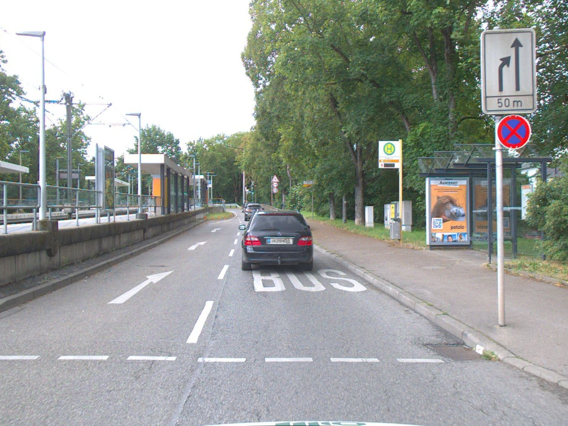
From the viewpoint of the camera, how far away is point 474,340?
6.78 meters

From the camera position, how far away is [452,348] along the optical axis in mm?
6756

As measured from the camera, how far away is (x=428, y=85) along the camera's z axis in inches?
879

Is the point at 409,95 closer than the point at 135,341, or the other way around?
the point at 135,341

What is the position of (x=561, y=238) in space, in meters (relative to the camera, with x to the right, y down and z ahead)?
(6.12, 0.53, 12.59)

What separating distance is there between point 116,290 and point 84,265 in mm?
3216

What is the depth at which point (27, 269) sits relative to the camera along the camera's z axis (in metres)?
10.8

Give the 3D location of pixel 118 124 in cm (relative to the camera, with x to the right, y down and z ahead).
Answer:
(-917, -466, 3189)

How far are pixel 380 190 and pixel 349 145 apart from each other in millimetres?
11493

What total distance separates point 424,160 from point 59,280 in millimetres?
14999

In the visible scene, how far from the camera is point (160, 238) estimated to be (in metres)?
24.3

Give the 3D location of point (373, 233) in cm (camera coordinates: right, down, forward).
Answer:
(408, 87, 2610)

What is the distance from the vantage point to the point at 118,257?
16222 mm

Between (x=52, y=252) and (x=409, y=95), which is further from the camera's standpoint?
(x=409, y=95)

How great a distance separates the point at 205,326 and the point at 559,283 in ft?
21.6

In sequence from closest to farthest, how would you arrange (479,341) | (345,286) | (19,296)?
(479,341), (19,296), (345,286)

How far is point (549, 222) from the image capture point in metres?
12.3

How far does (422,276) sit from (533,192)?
130 inches

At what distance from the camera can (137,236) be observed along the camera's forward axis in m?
21.1

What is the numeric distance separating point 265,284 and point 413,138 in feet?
39.4

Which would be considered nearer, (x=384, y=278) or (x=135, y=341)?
(x=135, y=341)

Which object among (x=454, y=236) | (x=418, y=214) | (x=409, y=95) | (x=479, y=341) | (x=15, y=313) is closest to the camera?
(x=479, y=341)

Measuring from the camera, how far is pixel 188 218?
39.6 metres
